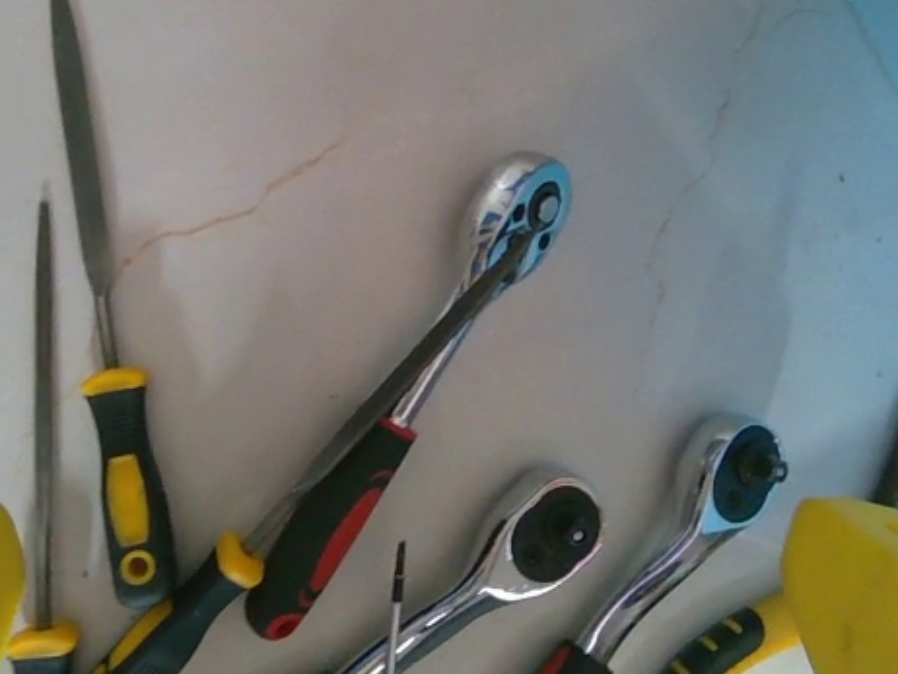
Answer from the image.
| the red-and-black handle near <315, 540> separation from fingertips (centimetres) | 11 |
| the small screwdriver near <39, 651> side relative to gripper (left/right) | left |
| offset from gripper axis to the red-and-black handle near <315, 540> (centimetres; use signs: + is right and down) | (-2, 8) |
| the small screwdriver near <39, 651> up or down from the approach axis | down |
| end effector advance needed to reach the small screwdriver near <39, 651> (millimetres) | 60 |
